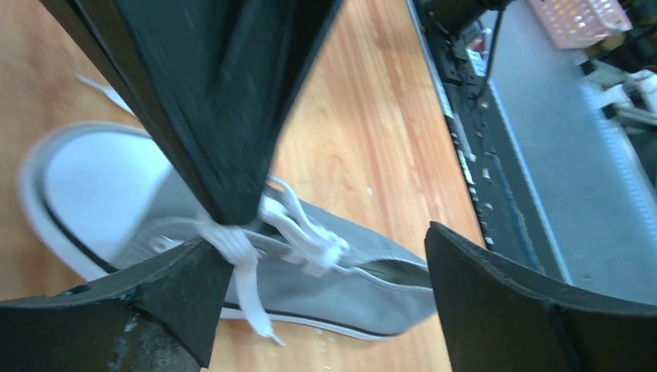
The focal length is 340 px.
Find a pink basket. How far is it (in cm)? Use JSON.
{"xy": [580, 21], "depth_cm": 65.3}
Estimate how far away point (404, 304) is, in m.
0.225
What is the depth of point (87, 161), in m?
0.162
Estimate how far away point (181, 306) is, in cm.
9.5
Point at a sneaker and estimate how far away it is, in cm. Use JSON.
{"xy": [112, 208], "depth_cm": 16.1}
